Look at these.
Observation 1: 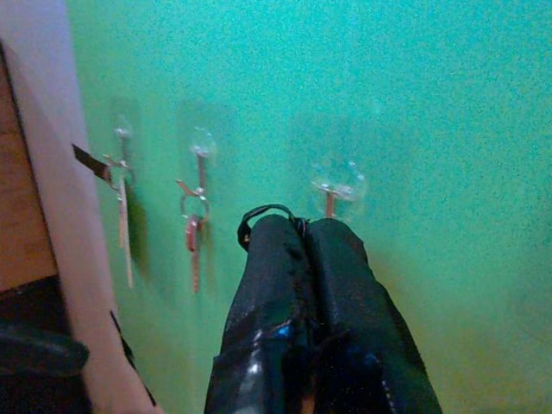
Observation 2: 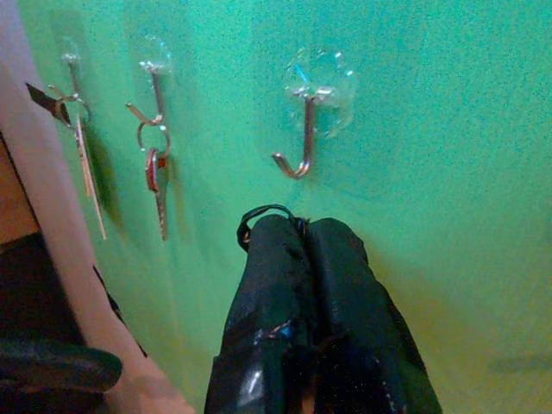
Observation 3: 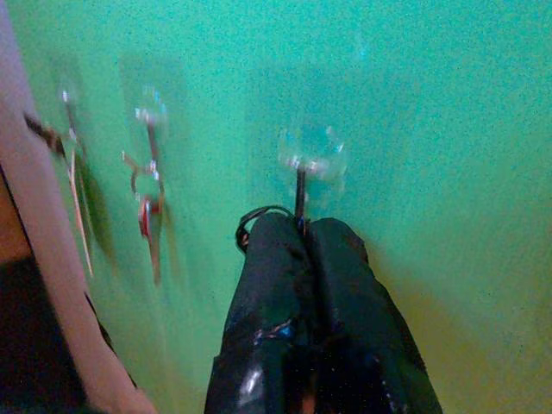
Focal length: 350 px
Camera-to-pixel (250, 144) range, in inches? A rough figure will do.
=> It's about 4 inches away.
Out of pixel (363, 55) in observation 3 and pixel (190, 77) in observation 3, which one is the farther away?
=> pixel (190, 77) in observation 3
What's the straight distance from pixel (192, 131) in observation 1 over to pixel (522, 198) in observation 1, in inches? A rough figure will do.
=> Somewhere around 6 inches.
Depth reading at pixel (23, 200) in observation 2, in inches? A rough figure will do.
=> Estimated at 23 inches.
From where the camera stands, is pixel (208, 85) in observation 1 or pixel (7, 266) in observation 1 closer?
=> That's pixel (208, 85) in observation 1.
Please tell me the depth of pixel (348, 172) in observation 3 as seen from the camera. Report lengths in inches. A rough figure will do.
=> Pixel (348, 172) in observation 3 sits about 4 inches away.
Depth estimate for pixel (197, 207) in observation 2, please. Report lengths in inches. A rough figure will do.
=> 7 inches.
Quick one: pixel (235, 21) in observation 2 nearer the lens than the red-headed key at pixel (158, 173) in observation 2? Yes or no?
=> Yes
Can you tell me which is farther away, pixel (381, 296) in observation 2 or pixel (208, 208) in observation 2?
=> Farther: pixel (208, 208) in observation 2
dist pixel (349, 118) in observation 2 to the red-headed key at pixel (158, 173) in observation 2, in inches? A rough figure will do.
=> approx 4 inches
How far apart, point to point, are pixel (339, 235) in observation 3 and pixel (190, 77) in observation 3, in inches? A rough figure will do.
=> Looks like 3 inches.
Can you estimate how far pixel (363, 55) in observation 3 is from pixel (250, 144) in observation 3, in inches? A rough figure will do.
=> Estimated: 2 inches.
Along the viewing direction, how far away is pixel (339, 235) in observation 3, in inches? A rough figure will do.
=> About 4 inches.
